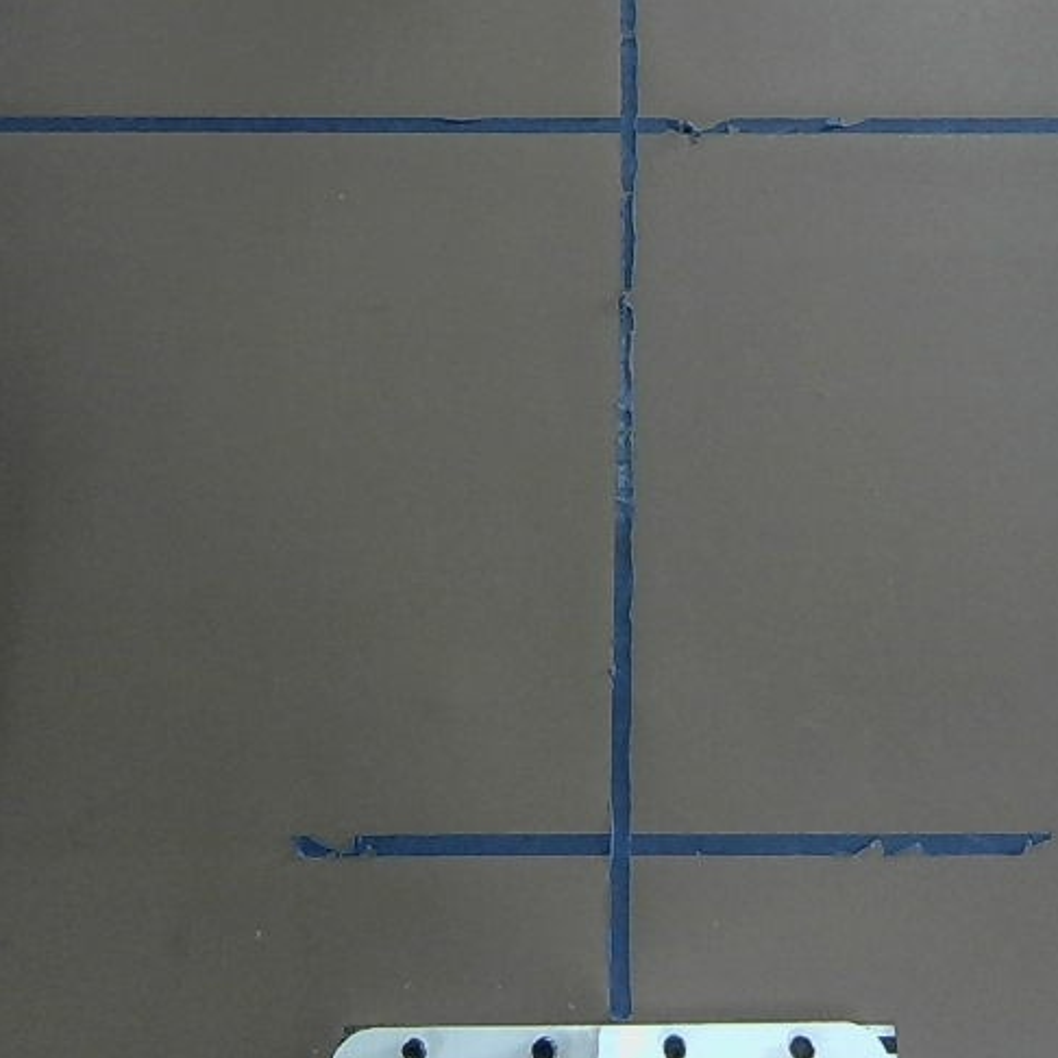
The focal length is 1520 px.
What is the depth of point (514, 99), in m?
0.903
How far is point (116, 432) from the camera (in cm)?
82.8
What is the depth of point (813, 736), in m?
0.777
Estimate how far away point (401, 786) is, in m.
0.766
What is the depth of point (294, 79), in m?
0.906
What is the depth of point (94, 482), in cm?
81.9
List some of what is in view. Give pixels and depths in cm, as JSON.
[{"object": "white pedestal column with base", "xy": [499, 1056], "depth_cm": 71.0}]
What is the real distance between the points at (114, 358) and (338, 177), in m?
0.162
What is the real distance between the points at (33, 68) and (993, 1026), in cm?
74.1
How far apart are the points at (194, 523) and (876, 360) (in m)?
0.382
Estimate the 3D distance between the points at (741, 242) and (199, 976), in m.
0.469
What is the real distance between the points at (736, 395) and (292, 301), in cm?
25.5
